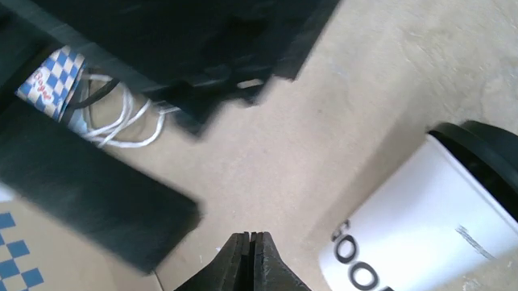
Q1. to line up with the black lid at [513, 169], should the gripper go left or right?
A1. Right

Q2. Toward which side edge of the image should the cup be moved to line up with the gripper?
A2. Left

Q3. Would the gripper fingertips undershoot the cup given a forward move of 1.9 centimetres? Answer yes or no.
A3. Yes

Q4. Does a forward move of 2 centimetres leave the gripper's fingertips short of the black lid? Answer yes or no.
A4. Yes

